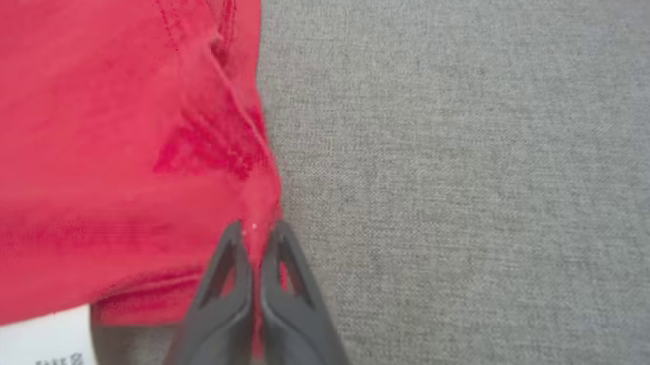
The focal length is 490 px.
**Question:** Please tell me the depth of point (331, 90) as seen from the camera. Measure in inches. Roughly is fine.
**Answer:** 7 inches

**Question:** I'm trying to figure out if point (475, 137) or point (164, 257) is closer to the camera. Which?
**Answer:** point (164, 257)

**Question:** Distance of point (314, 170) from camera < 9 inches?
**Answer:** yes

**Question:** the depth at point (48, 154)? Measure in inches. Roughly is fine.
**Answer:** 6 inches

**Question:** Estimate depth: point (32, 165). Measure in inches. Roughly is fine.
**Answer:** 6 inches

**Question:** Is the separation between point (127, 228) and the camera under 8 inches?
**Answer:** yes

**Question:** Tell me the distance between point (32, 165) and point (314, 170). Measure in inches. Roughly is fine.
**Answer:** 3 inches

